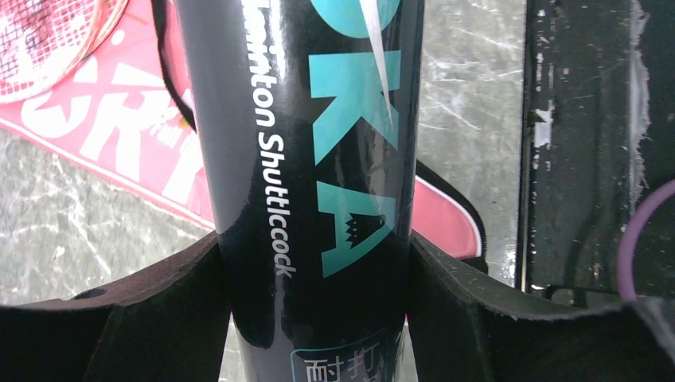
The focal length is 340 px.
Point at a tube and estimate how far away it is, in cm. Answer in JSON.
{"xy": [303, 67], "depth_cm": 7.1}
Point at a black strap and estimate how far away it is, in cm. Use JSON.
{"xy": [165, 71], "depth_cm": 33.8}
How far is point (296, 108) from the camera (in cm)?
7.4
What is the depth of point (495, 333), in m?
0.063
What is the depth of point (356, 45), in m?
0.071
